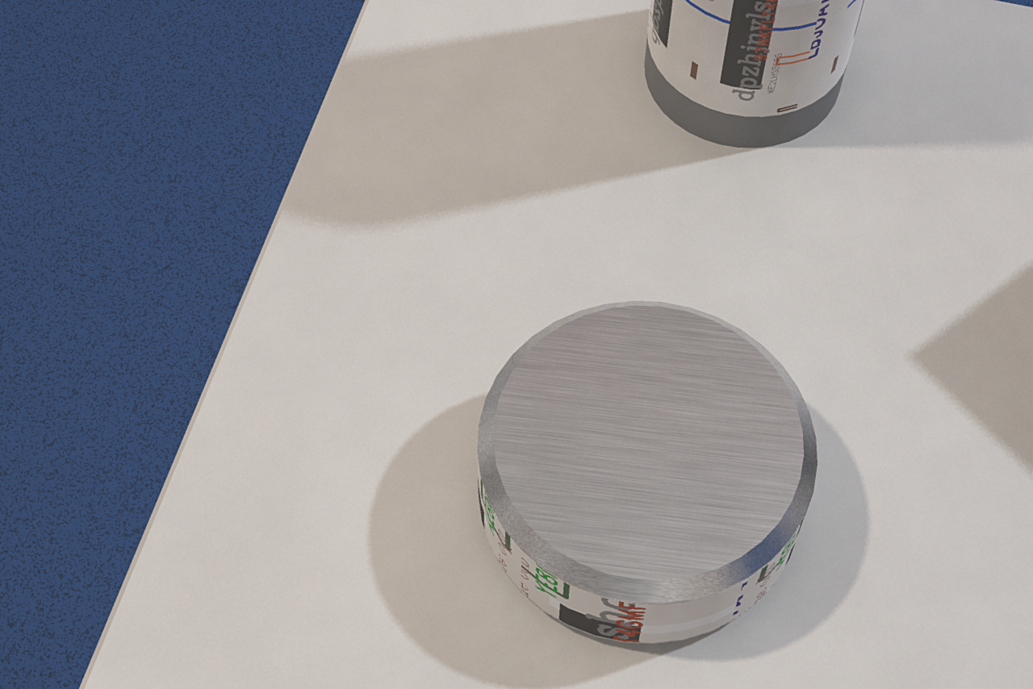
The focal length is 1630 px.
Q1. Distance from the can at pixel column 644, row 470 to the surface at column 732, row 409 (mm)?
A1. Roughly 29 millimeters.

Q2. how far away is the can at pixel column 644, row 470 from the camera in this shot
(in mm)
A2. I'd say 399 millimeters.

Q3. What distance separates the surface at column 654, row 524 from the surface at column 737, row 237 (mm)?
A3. That's roughly 119 millimeters.

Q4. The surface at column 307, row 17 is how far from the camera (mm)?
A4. It's about 1658 millimeters away.

